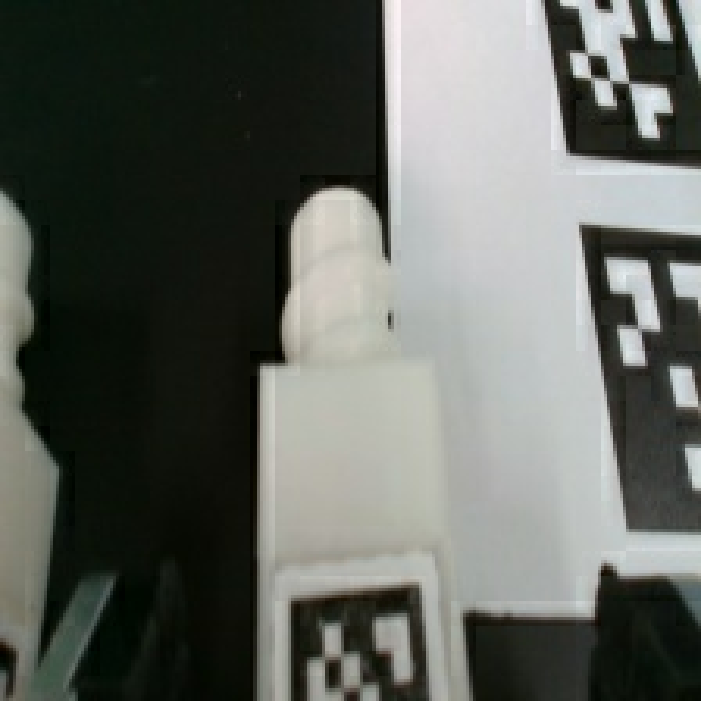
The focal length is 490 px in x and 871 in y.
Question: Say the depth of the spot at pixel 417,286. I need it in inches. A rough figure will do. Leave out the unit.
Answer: 5

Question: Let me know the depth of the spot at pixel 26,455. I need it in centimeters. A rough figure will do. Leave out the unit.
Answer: 9

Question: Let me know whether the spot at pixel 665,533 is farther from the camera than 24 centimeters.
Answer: No

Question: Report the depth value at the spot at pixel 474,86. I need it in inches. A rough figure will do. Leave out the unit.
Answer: 6

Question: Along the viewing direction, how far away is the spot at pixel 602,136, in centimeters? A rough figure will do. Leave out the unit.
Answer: 14

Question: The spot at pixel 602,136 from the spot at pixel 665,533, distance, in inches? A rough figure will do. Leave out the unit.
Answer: 3

